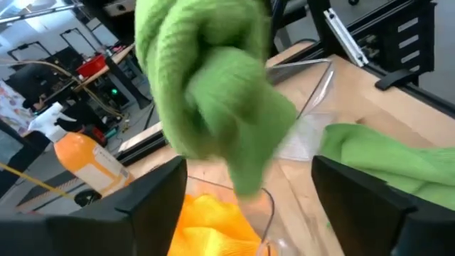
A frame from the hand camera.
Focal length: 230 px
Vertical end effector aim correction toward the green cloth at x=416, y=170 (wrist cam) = down
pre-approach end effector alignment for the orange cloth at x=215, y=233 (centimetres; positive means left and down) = (2.6, 14.8)
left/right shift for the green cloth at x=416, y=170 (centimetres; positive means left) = -17.8
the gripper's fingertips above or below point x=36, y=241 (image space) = above
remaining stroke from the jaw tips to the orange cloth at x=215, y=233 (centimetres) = 11.2
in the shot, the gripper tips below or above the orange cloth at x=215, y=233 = above
